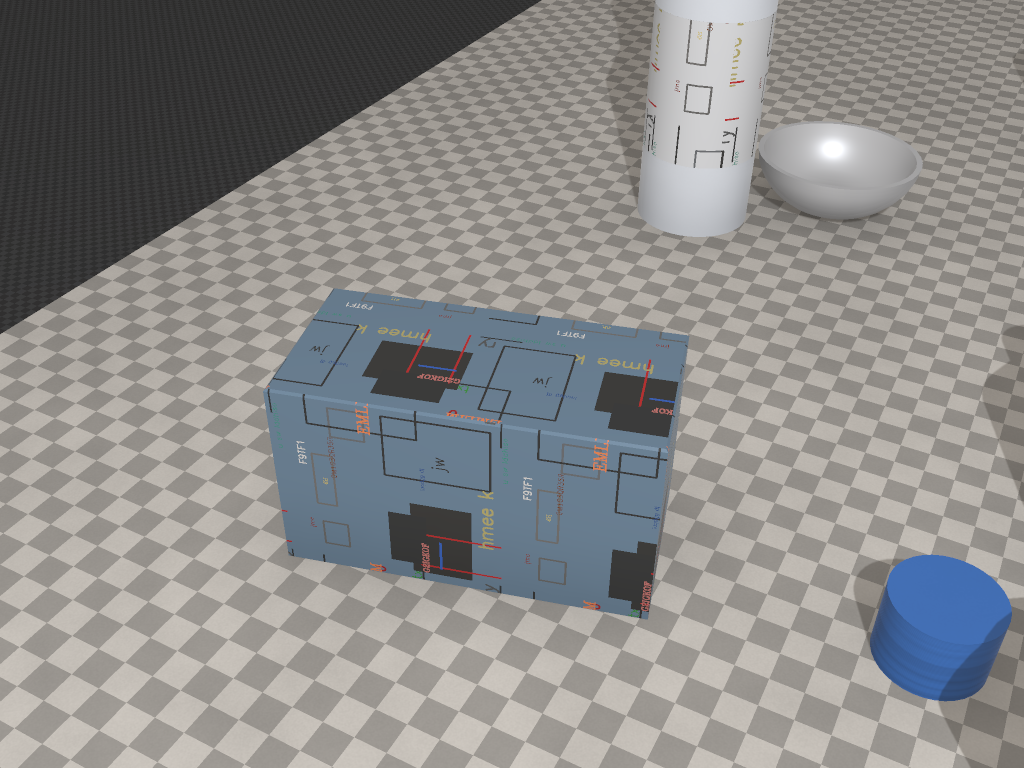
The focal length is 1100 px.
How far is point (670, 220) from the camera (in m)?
0.591
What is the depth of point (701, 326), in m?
0.523
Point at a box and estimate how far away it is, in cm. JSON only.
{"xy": [479, 447], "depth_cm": 34.8}
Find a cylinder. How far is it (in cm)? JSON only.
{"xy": [939, 627], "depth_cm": 34.1}
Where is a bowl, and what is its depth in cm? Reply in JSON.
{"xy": [838, 166], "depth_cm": 64.3}
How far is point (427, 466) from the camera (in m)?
0.358
